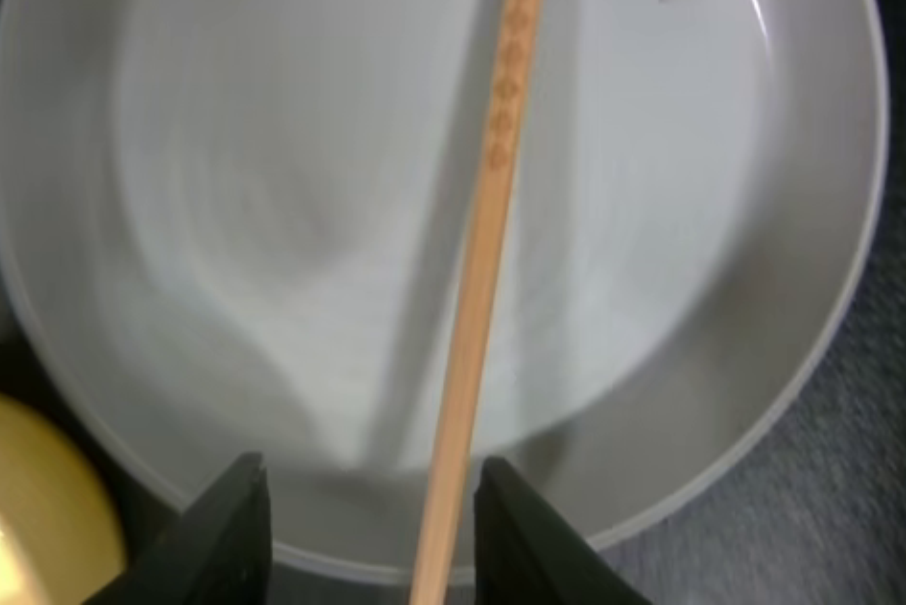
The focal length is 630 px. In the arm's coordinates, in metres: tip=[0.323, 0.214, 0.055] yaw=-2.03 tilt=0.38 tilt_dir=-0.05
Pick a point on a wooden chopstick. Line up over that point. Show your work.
Wooden chopstick: at (457, 390)
Where the gripper would land: (401, 377)
Offset right in the picture ≈ 0.014 m
Offset up in the picture ≈ 0.004 m
Picture right, in the arm's axes = (cos(yaw), sin(yaw)) = (cos(-2.03), sin(-2.03)) = (-0.443, -0.896)
Picture up, in the arm's axes = (-sin(yaw), cos(yaw)) = (0.896, -0.443)
Move = offset right × picture right + offset up × picture up = 0.014 × (-0.443, -0.896) + 0.004 × (0.896, -0.443) = (-0.003, -0.014) m
Target = tip + move = (0.323, 0.214) + (-0.003, -0.014) = (0.320, 0.200) m
Distance to move = √((-0.003)² + (-0.014)²) = 0.014 m
Lined up to begin with (within 0.02 m)? 0.014 < 0.02, so yes
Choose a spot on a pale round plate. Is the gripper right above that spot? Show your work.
Pale round plate: at (240, 70)
Where the gripper would land: (401, 377)
Offset right in the picture ≈ -0.040 m
Offset up in the picture ≈ 0.077 m
Picture right, in the arm's axes = (cos(yaw), sin(yaw)) = (cos(-2.03), sin(-2.03)) = (-0.443, -0.896)
Picture up, in the arm's axes = (-sin(yaw), cos(yaw)) = (0.896, -0.443)
Move = offset right × picture right + offset up × picture up = -0.040 × (-0.443, -0.896) + 0.077 × (0.896, -0.443) = (0.087, 0.002) m
Target = tip + move = (0.323, 0.214) + (0.087, 0.002) = (0.410, 0.216) m
Distance to move = √(0.087² + 0.002²) = 0.087 m
Lined up (within 0.02 m)? 0.087 ≥ 0.02, so no
